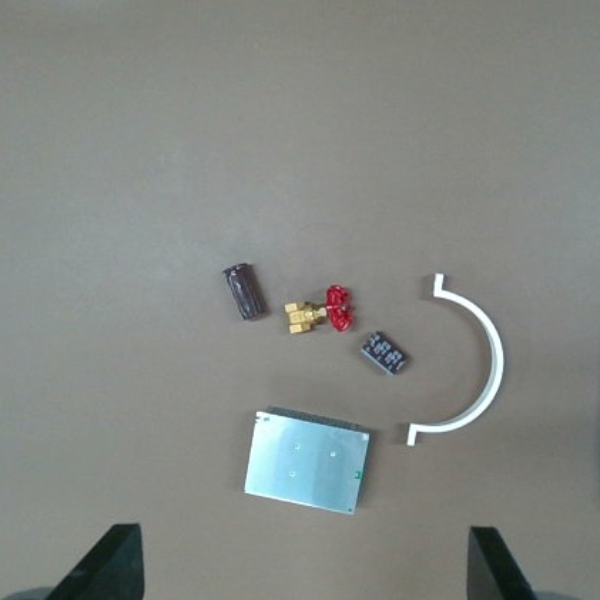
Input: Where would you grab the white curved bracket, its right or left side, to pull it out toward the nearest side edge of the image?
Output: right
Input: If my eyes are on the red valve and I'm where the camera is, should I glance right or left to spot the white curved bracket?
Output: right
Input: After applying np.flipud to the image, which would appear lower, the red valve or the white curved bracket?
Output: the red valve
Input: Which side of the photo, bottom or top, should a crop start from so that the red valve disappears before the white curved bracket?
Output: top
